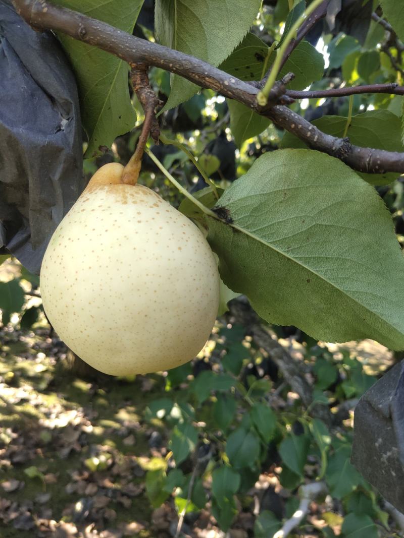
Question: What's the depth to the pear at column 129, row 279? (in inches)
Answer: 10.8

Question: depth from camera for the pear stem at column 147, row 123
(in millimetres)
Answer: 284

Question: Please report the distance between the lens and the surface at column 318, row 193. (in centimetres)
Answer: 28.1

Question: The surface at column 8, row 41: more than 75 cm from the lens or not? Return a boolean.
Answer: false

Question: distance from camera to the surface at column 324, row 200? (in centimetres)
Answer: 28.0

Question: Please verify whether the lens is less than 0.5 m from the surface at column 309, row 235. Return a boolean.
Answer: true

